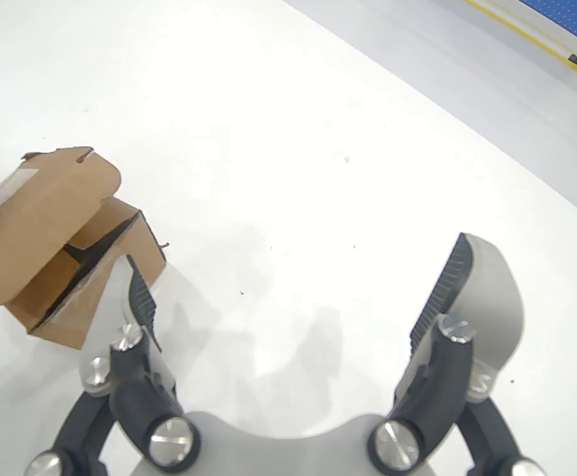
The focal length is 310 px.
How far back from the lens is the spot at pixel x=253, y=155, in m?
Around 0.316 m

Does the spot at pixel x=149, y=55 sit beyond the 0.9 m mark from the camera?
No

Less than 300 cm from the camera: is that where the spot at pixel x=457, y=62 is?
Yes

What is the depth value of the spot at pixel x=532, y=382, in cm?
Around 25.4 cm

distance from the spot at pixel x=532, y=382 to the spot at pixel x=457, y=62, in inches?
Around 82.3 in

